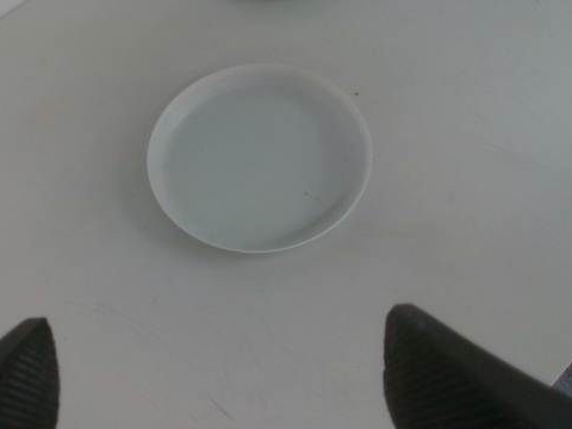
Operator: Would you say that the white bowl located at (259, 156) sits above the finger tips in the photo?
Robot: yes
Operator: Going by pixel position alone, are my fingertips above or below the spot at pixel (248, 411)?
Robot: above
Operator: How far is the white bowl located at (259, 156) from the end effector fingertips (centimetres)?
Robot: 36.9 centimetres
